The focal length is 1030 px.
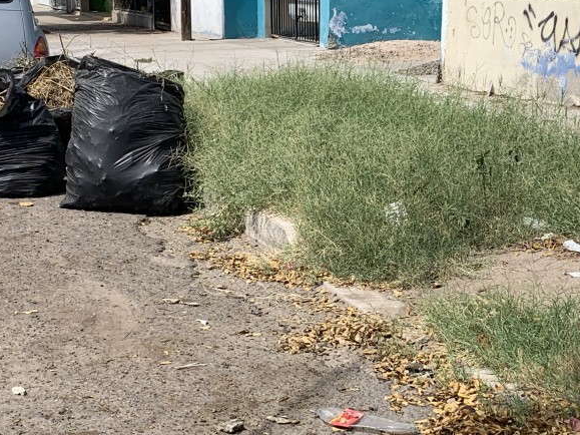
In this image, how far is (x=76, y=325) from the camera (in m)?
4.97

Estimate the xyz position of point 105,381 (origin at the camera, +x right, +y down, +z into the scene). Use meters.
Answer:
(-0.76, 0.68, 4.27)

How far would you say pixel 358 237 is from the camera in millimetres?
5547

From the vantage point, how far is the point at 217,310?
17.2 feet

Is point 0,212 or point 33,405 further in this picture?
point 0,212

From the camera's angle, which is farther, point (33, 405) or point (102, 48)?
point (102, 48)

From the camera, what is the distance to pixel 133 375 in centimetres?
434

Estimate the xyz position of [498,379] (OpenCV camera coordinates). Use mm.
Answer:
(819, 636, 4035)

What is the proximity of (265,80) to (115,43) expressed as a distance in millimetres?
11151

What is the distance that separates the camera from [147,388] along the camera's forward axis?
13.8ft

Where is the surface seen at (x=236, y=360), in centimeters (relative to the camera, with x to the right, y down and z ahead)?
(-23, 63, 453)

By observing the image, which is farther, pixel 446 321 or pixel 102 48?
pixel 102 48

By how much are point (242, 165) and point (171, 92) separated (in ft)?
3.50

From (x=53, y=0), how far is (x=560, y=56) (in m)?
26.5

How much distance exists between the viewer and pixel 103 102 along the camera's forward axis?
7.19 metres

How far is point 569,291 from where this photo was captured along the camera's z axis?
5.00 meters

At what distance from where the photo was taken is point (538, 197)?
6135 mm

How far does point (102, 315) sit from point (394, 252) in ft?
5.12

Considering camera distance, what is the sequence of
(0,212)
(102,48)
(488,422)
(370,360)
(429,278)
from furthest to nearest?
(102,48)
(0,212)
(429,278)
(370,360)
(488,422)

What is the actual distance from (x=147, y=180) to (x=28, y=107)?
4.01 ft

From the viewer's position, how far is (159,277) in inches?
229

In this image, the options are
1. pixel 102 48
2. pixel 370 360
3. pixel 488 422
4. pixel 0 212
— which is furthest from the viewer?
pixel 102 48

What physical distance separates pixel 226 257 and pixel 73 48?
12661 millimetres
